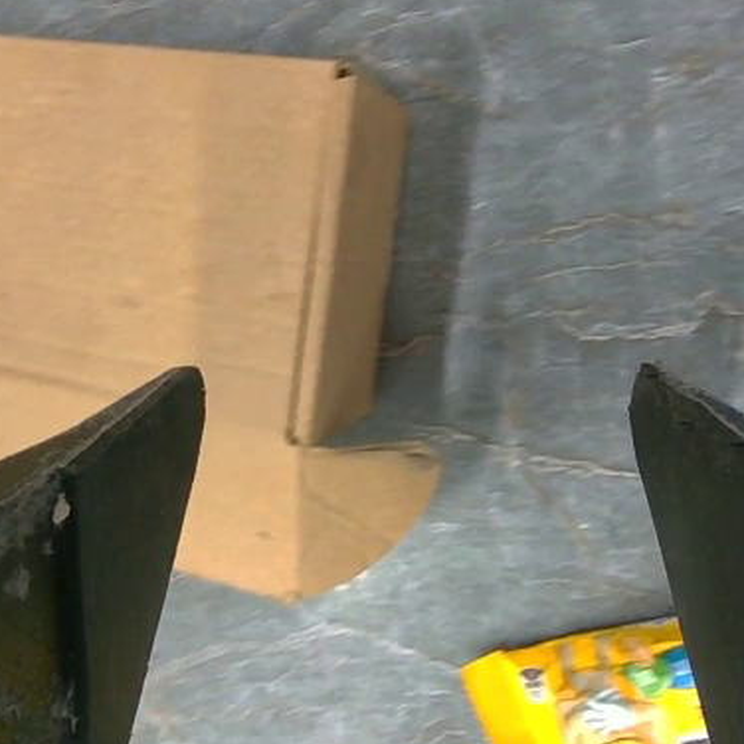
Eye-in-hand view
Question: With 3 cm more along my pointing direction, would I still be short of the cardboard at (40, 224)?
[A] No [B] Yes
Answer: [B] Yes

Question: State whether the cardboard at (40, 224) appears left or right of the gripper.
[A] right [B] left
Answer: [B] left

Question: Is the gap between the fingertips and the yellow packet at (608, 697) smaller than 8 cm?
[A] Yes [B] No
Answer: [B] No

